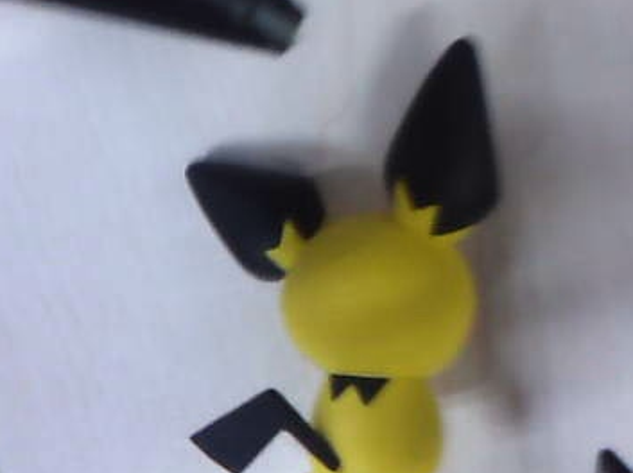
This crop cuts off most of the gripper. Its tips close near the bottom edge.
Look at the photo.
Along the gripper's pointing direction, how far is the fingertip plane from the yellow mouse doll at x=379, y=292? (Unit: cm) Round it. 3 cm
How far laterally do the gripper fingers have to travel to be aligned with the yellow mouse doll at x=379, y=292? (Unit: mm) Right by 10 mm
